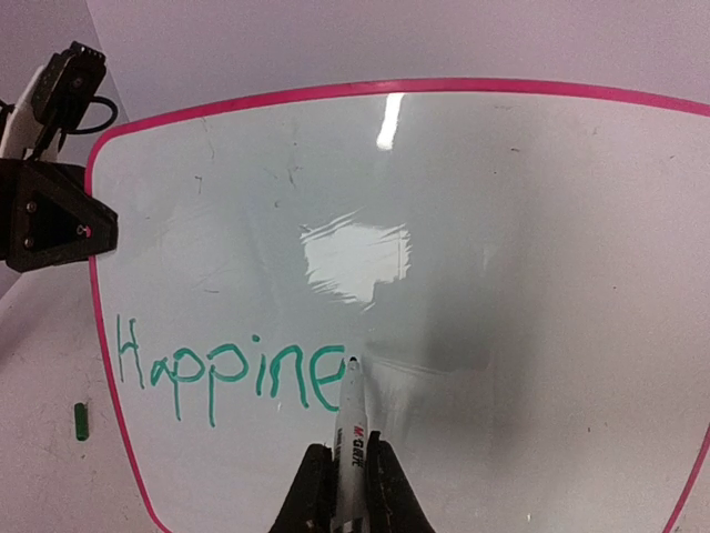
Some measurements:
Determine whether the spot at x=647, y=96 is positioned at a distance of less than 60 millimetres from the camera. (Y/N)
N
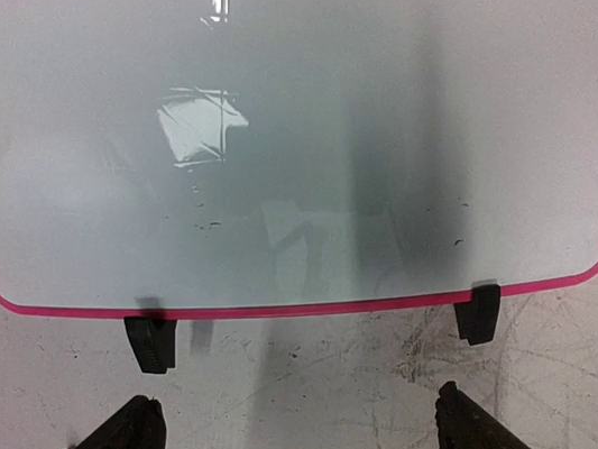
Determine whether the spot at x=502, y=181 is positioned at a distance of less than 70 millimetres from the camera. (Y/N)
N
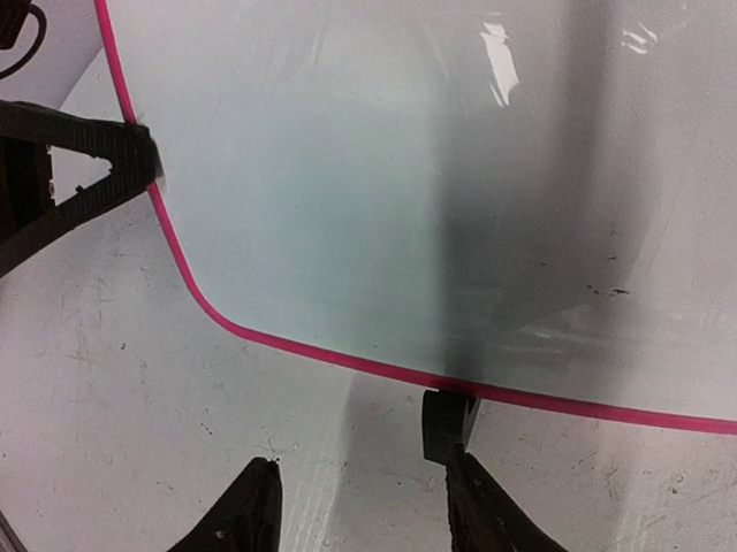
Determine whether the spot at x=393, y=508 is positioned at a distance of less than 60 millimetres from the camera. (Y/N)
N
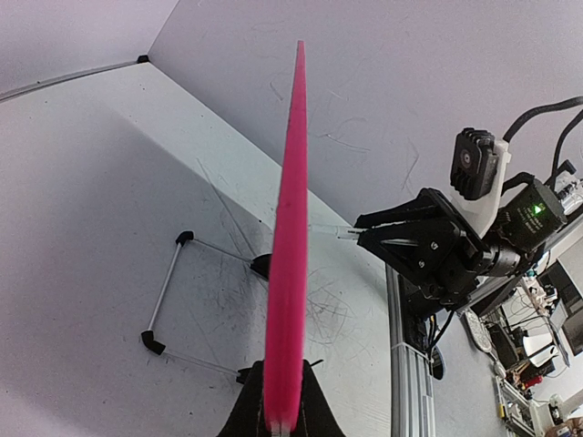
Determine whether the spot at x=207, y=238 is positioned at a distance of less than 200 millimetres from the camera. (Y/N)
N
